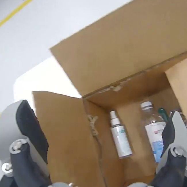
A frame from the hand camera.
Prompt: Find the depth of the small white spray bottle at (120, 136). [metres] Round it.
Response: The camera is 0.40 m from the small white spray bottle at (120, 136).

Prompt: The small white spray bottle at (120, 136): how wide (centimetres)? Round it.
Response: 4 cm

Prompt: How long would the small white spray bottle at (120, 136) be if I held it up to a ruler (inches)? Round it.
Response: Roughly 6 in at its longest.

